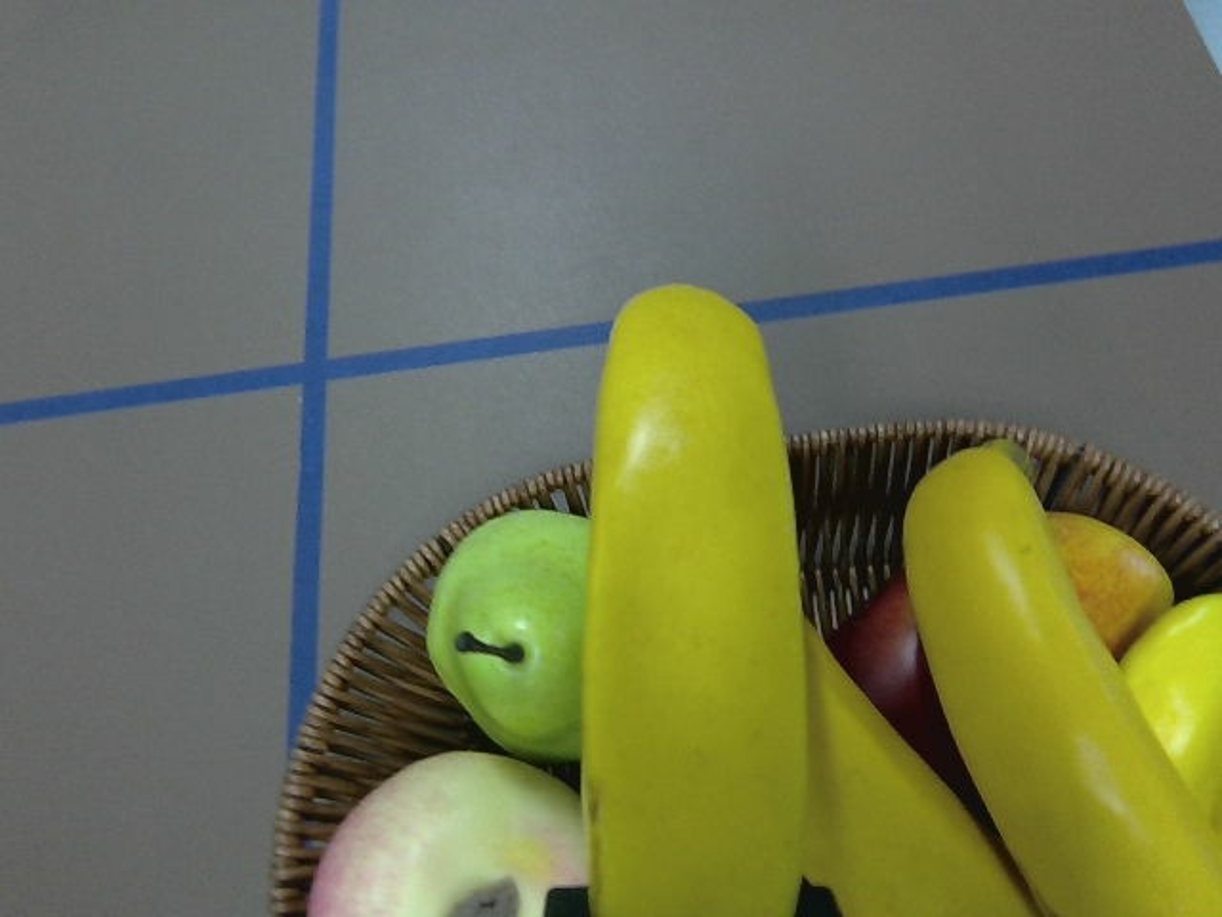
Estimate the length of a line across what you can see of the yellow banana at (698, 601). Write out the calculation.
True size ≈ 3.1 cm
Edge pixels: (589, 601), (799, 601)
Size in the image = 799 − 589 = 210 px
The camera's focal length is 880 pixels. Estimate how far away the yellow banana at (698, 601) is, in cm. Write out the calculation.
Distance from the camera = focal length × true size / size in the image = 880 × 3.1 / 210 = 13.0 cm
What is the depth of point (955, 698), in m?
0.20
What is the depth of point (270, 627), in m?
0.32
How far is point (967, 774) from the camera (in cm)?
21.1
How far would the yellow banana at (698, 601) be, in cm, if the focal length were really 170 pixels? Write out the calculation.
Distance from the camera = focal length × true size / size in the image = 170 × 3.1 / 210 = 2.5 cm
